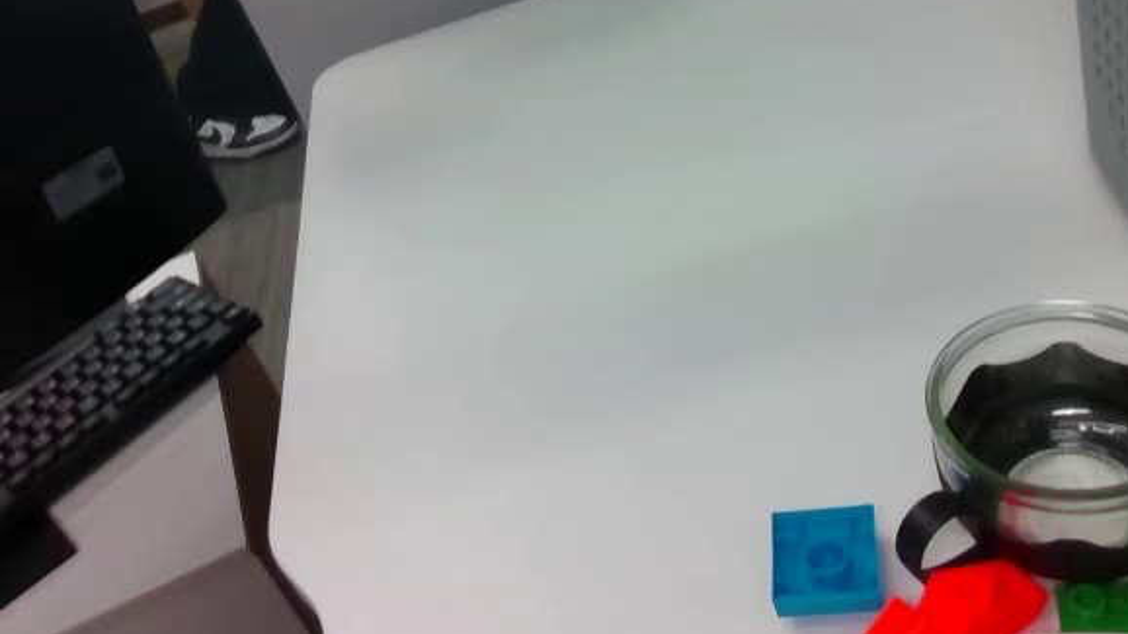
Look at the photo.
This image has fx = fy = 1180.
- check: width of the blue block < 2 in?
- yes
- Which is the far one, the blue block or the keyboard? Answer in a sentence.
- Between the blue block and the keyboard, the one lying at greater depth is the keyboard.
